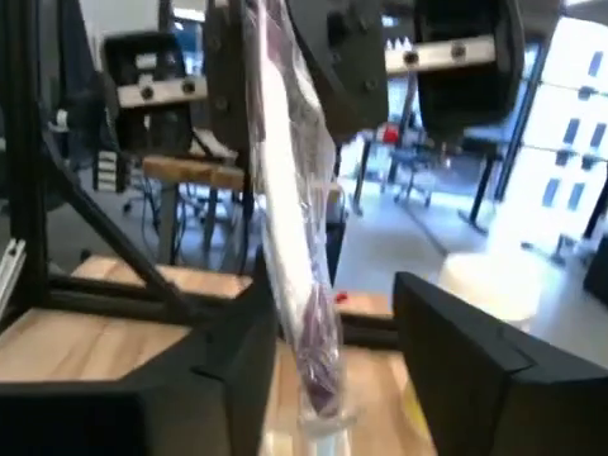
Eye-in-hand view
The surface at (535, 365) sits six centimetres from the camera.
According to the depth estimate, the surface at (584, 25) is four hundred fourteen centimetres from the camera.
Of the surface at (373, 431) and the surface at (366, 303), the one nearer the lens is the surface at (373, 431).
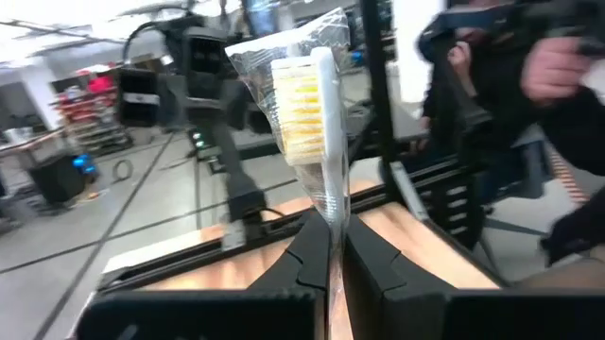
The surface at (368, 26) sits sixty-two centimetres from the camera.
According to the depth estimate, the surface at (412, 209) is seventy-three centimetres from the camera.
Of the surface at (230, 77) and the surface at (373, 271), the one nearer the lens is the surface at (373, 271).
